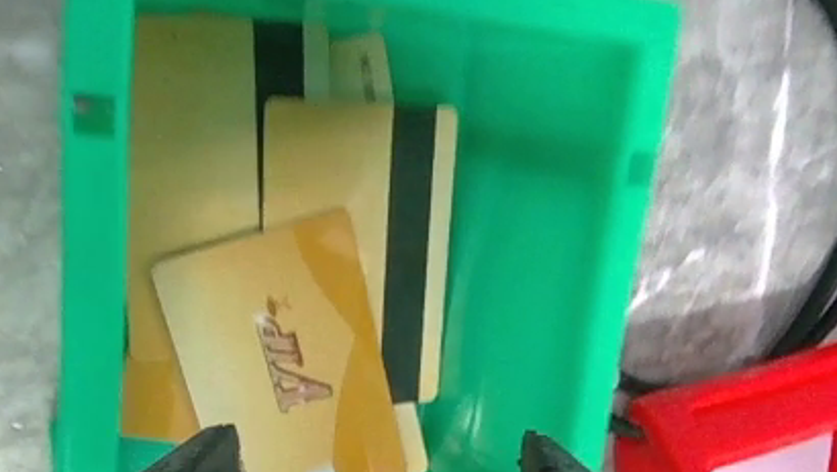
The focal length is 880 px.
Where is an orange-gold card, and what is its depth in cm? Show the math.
Position in the image: (262, 297)
Endpoints: (192, 404), (378, 348)
Apparent span = sqrt((378 - 192)**2 + (404 - 348)**2) = 194 px
True span ~ 5.4 cm
Distance from the camera = focal length * true span / apparent span = 880 * 5.4 / 194 = 24.5 cm
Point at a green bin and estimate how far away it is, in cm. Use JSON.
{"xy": [503, 27], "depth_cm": 17.2}
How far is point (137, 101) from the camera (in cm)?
21.3
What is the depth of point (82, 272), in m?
0.15
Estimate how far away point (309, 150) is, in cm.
22.9
